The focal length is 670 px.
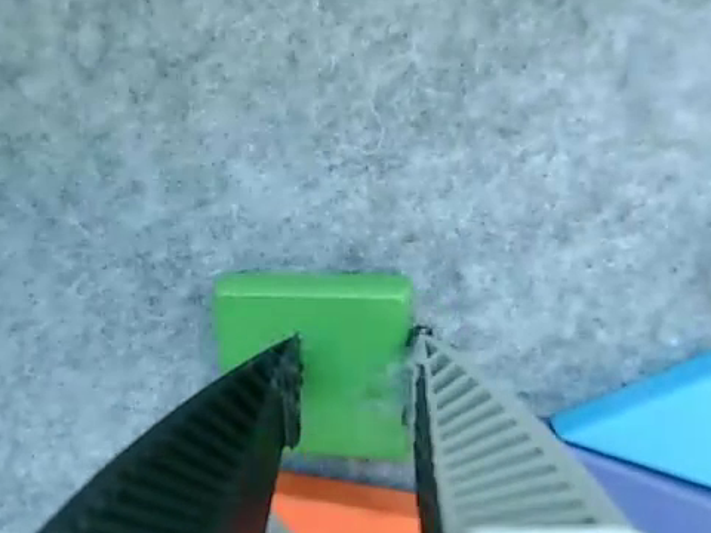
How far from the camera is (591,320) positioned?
12.3 centimetres

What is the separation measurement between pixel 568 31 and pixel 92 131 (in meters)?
0.079

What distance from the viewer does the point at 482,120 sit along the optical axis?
4.30 inches

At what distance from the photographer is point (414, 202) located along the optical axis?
11.5 centimetres

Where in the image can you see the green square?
[313, 320]

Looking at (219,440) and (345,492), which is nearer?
(219,440)

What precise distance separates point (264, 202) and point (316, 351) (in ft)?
0.091

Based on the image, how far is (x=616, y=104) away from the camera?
0.108 metres

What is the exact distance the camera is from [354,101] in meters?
0.108

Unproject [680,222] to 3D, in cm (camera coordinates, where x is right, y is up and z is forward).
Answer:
(5.5, 0.7, 11.5)

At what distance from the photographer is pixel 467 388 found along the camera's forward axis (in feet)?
0.344

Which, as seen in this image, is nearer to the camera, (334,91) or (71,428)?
(334,91)

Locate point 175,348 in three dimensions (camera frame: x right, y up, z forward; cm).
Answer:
(-3.4, -1.6, 12.7)

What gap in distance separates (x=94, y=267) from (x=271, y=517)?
6.4 centimetres

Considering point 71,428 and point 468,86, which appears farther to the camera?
point 71,428

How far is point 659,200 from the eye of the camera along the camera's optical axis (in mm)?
114

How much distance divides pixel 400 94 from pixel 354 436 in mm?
62

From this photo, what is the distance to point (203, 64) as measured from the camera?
107 mm
